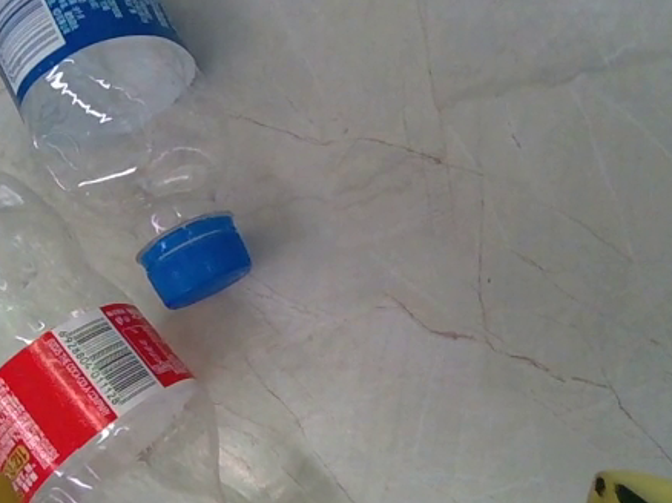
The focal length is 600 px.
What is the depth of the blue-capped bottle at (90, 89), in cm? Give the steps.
Physical span: about 5.2 cm
Edges: (26, 123), (181, 43)
Apparent span = sqrt((181 - 26)^2 + (123 - 43)^2) = 174 px
Distance from the camera = focal length * physical span / apparent span = 600 * 5.2 / 174 = 17.9 cm
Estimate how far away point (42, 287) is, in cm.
17.6
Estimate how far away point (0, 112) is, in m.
0.24
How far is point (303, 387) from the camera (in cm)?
19.7
